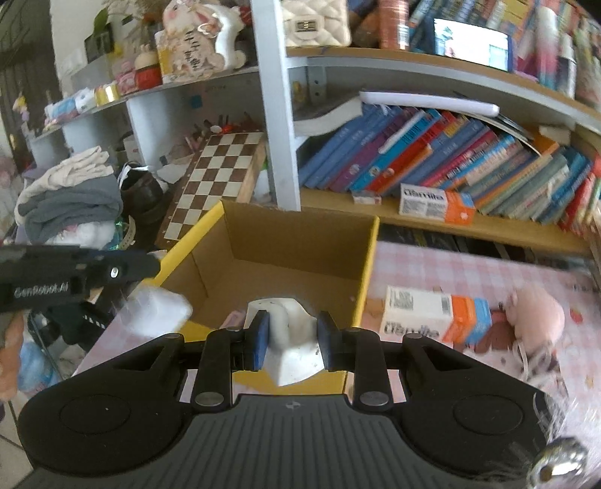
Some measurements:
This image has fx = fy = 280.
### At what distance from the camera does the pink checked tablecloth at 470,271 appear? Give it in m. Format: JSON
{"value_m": 0.421}

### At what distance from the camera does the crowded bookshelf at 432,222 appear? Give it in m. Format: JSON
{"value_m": 0.475}

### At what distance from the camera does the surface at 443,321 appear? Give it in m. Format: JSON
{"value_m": 0.303}

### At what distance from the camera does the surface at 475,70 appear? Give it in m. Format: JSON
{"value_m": 0.298}

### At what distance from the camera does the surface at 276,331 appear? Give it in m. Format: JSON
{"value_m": 0.126}

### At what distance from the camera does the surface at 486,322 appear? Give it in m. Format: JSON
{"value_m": 0.282}

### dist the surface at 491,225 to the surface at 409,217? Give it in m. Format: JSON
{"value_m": 0.183}

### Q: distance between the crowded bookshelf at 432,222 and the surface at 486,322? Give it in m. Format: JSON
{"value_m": 0.241}

